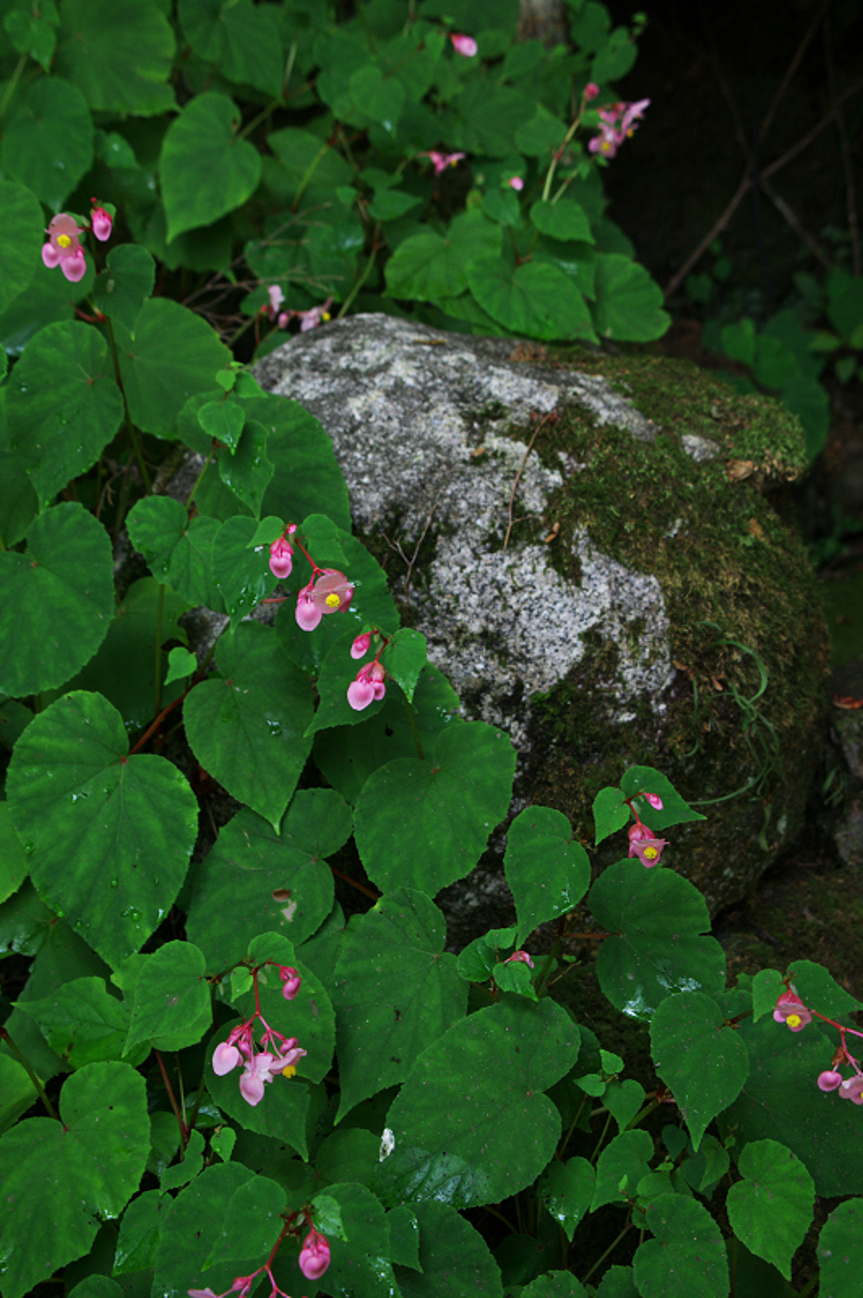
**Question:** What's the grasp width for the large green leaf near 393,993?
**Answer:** 65 mm, roughly.

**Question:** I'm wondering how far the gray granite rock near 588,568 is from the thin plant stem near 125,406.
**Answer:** Looks like 289 mm.

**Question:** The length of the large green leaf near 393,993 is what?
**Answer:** Around 115 mm long.

